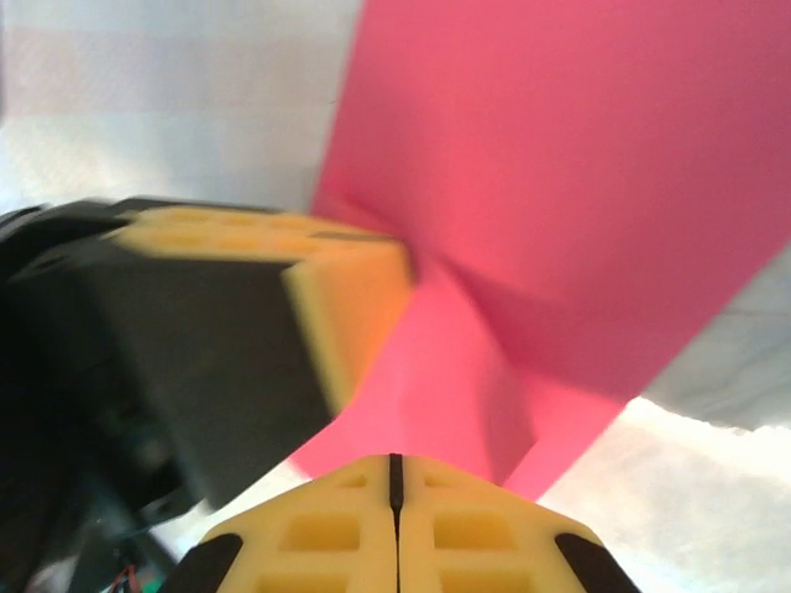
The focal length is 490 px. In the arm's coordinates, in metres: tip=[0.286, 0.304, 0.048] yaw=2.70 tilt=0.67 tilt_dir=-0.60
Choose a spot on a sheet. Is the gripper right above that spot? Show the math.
Sheet: at (556, 161)
Where the gripper would land: (494, 392)
Gap right in the image ≈ 0.011 m
Gap up in the image ≈ 0.057 m
Image right, in the arm's axes = (cos(yaw), sin(yaw)) = (cos(2.70), sin(2.70)) = (-0.904, 0.427)
Image up, in the arm's axes = (-sin(yaw), cos(yaw)) = (-0.427, -0.904)
Move = gap right × image right + gap up × image up = 0.011 × (-0.904, 0.427) + 0.057 × (-0.427, -0.904) = (-0.034, -0.047) m
Target = tip + move = (0.286, 0.304) + (-0.034, -0.047) = (0.252, 0.257) m
Length of the move = √((-0.034)² + (-0.047)²) = 0.058 m
Lined up (within 0.02 m)? 0.058 ≥ 0.02, so no
